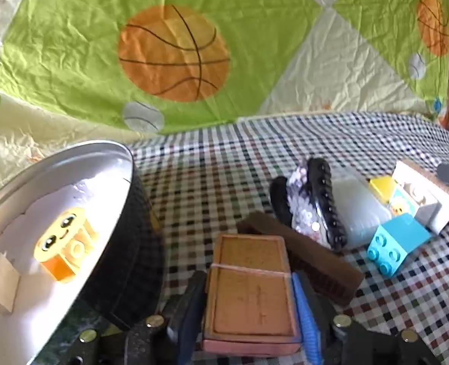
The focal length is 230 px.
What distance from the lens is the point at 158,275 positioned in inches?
5.76

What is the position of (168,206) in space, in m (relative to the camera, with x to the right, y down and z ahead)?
(-0.056, 0.023, 0.226)

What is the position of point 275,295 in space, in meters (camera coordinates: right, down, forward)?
(0.023, 0.052, 0.097)

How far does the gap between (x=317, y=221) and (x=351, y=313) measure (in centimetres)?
6.8

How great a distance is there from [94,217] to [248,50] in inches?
11.87

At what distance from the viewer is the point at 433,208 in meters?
0.138

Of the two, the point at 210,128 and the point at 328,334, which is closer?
the point at 328,334

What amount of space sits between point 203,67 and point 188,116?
0.086 meters

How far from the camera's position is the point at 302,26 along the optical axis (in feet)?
0.961

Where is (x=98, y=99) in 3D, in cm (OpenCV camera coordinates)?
(-19.6, -13.4, 30.6)

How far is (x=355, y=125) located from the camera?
0.365 meters

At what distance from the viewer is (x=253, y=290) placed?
10.0 cm

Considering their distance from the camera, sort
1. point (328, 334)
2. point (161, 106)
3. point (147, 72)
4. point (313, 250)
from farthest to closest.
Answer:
point (161, 106) > point (147, 72) > point (313, 250) > point (328, 334)

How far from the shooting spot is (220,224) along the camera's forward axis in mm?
198

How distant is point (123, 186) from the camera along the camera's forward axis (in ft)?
0.763

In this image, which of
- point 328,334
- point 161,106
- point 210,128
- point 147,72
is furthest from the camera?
point 210,128

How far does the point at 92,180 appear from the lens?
0.255 meters

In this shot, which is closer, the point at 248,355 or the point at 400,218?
the point at 248,355

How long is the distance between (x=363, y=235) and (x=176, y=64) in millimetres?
312

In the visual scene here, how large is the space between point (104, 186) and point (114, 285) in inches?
7.08

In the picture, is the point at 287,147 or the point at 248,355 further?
the point at 287,147

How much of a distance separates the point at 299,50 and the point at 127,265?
37.4 centimetres

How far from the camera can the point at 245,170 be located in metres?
0.264
